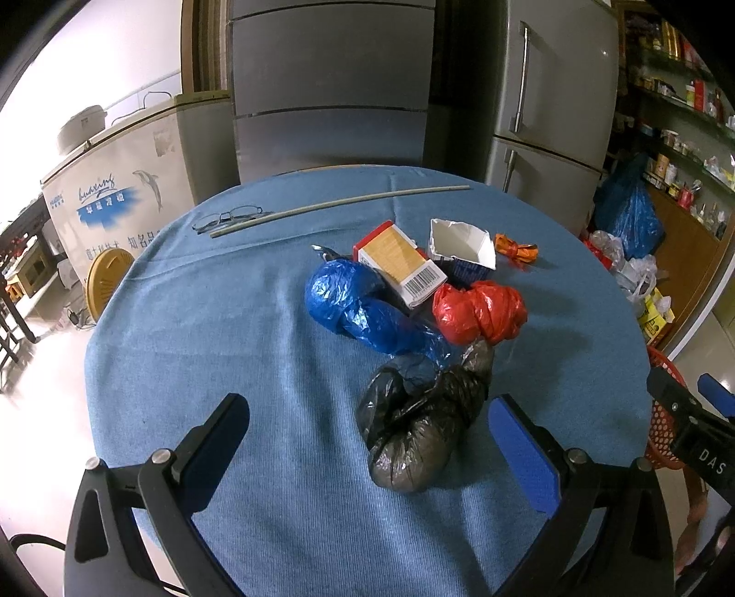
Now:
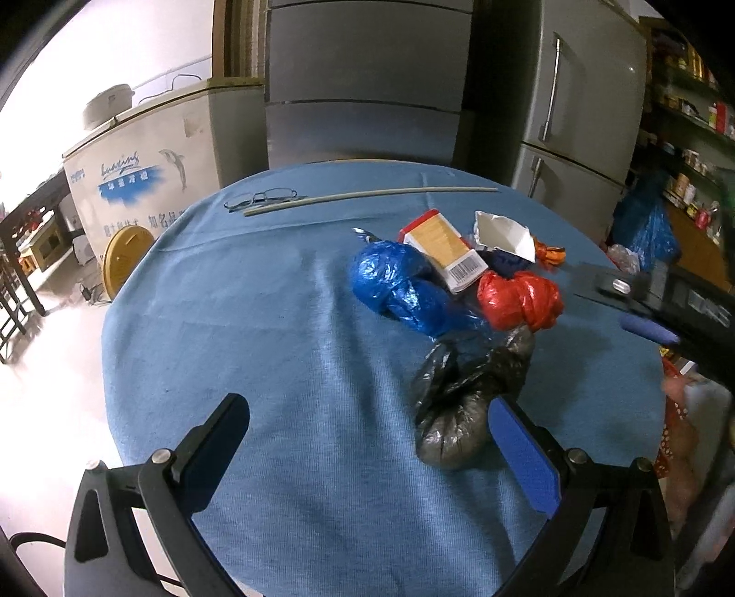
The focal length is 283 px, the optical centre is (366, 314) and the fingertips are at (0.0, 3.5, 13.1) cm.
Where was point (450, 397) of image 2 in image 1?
[399, 422]
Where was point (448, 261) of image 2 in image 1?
[403, 275]
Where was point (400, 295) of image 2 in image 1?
[351, 317]
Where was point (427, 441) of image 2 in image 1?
[378, 467]
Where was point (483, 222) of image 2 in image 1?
[440, 229]
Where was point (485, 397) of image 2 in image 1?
[437, 421]
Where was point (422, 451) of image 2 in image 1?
[374, 476]
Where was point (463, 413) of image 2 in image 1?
[411, 439]
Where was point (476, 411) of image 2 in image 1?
[424, 437]
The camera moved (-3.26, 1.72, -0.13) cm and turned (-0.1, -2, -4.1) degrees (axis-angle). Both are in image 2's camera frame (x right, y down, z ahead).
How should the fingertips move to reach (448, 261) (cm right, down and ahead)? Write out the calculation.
Same point in image 1: (403, 275)
Lens distortion: too large to triangulate
Depth by eye: about 26.1 cm
Right of the camera: about 7.9 cm
Down from the camera: about -5.2 cm
From the fingertips = (right, down, depth) - fingertips = (7.9, -5.2, 26.1) - (0.0, 3.5, 13.1) = (7.9, -8.7, 13.0) cm
Would closing now pinch that exact spot? no
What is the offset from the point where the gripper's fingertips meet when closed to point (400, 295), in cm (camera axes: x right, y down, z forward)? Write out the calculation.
Same point in image 1: (351, 317)
Lens distortion: small
Corrected for the turn = (351, 317) rotated by (0.1, 2, 4.1) degrees = (361, 316)
Disparity in x = 361 - 400 = -39 px
Pixels from centre = 361 - 366 = -5 px
Depth = (focal length * move right - pixels from centre * move ahead) / disparity = (283 * (-3.26) - (-5) * (-0.13)) / (-39) = (-922.58 - 0.65) / (-39) = -923.23 / (-39) = 23.7 cm
Right of the camera = (x - centre x) * depth / focal length = (400 - 366) * 23.7 / 283 = 2.8 cm
Down from the camera = (y - centre y) * depth / focal length = (295 - 314) * 23.7 / 283 = -1.6 cm
From the fingertips = (right, down, depth) - fingertips = (2.8, -1.6, 23.7) - (0.0, 3.5, 13.1) = (2.8, -5.1, 10.6) cm
Would closing now pinch that exact spot? no
